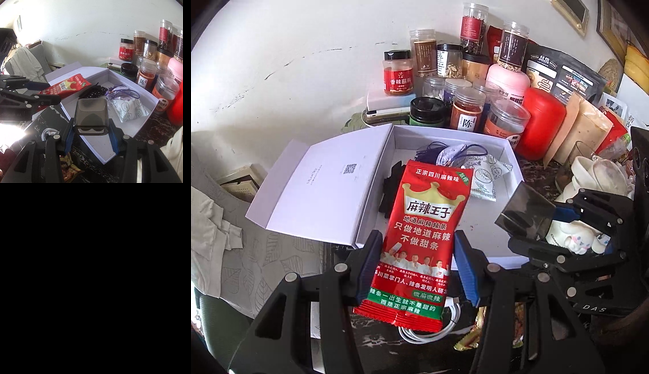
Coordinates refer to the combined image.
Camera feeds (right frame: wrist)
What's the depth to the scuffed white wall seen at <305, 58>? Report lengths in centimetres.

28.4 cm

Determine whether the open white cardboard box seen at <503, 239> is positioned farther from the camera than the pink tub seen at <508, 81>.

no

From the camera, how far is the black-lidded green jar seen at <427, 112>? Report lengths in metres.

0.316 m

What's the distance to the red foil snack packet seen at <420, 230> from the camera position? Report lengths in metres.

0.122 m

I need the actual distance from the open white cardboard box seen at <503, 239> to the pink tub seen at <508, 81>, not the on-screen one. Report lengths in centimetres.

32.3 cm

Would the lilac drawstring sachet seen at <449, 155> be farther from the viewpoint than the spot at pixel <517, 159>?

no

